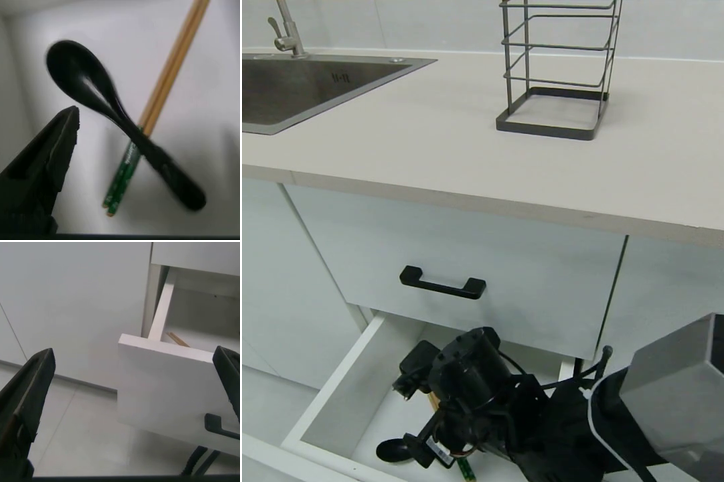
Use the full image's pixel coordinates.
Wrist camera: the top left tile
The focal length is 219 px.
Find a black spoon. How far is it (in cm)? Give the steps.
Position in the image: (121, 123)
Edges: (51, 46), (205, 200)
Size in the image = sqrt((205 - 51)^2 + (200 - 46)^2) = 218 px
True size ≈ 18.0 cm
Depth = focal length * true size / size in the image = 219 * 18.0 / 218 = 18.1 cm
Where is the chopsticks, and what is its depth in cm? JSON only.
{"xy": [178, 63], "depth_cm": 19.6}
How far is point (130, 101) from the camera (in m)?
0.196
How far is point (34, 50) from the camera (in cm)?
19.5
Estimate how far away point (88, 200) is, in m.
0.187
